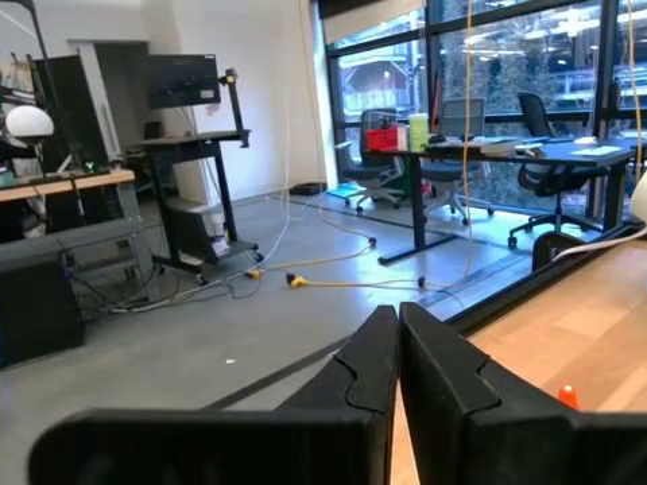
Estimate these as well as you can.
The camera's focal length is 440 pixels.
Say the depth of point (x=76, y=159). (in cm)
272
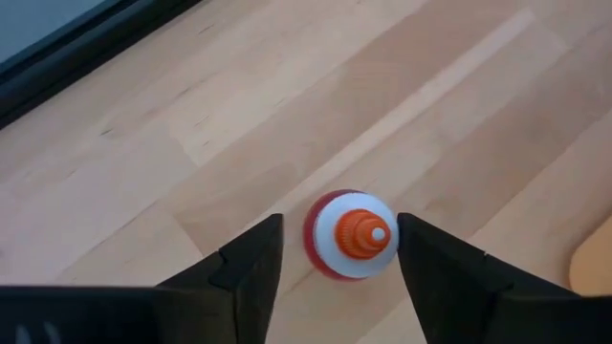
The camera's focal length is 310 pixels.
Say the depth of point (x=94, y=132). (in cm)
19
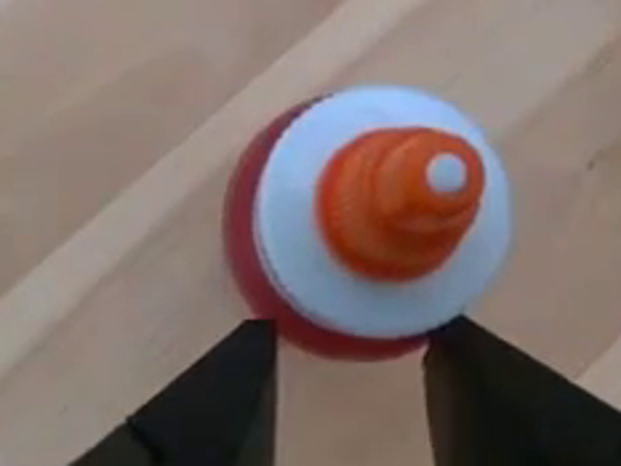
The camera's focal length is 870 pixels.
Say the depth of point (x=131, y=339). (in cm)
18
